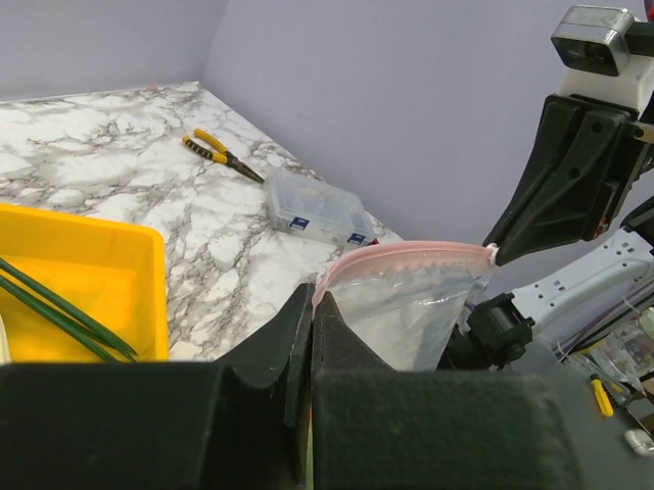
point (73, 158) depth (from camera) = 556 mm.
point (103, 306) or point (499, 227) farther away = Point (103, 306).
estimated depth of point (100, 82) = 704 mm.
